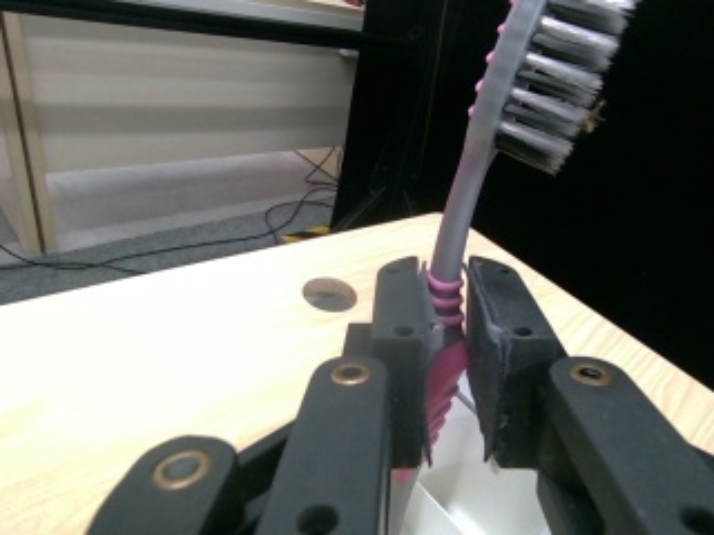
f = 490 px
Is the toothbrush located at (458,253) nearer than 5 cm to the camera or not? (yes/no)
Answer:
No.
Is the spot at (123,257) nearer than 89 cm to the camera or not? (yes/no)
Answer:
No.
Is the spot at (54,130) nearer than 210 cm to the camera or not? (yes/no)
Answer:
Yes.
